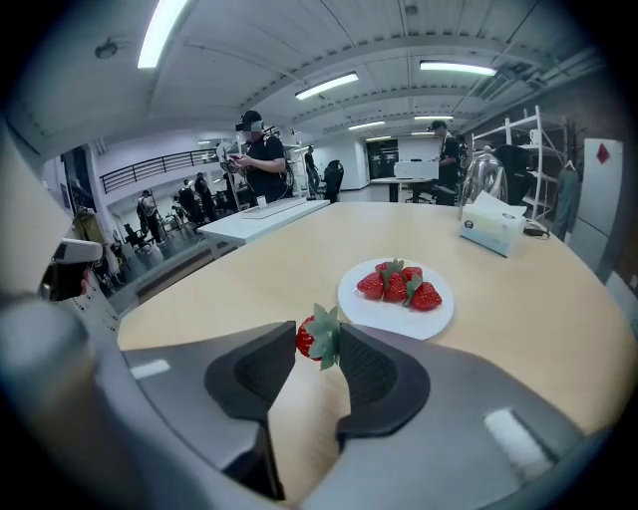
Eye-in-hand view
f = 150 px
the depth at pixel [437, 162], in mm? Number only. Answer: 1578
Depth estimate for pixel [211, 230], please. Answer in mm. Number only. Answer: 773
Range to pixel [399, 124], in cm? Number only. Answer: 373.4
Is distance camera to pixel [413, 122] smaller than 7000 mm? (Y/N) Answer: Y
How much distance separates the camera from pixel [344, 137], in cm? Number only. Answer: 443.4
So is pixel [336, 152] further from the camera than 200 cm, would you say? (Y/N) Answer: Y
